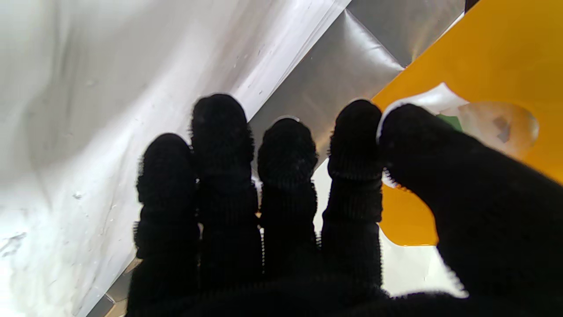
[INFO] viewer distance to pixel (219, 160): 3 in
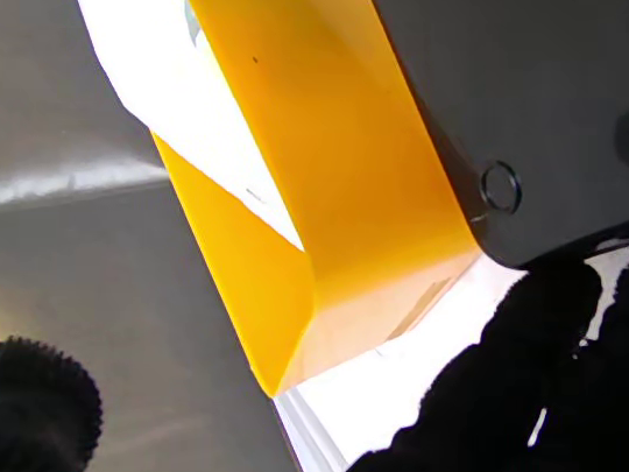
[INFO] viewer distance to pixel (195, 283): 21 in
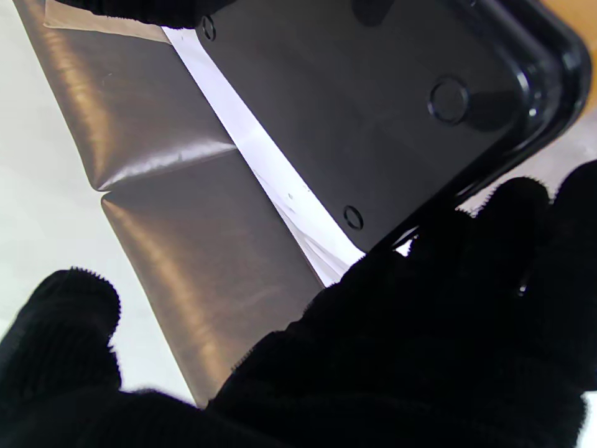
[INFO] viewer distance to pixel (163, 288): 15 in
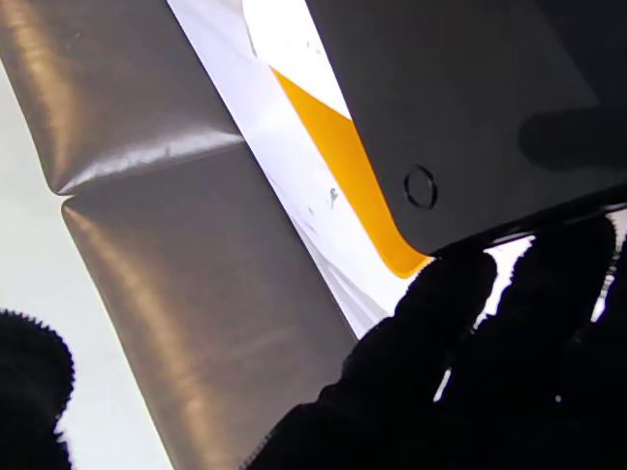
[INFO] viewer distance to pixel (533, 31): 4 in
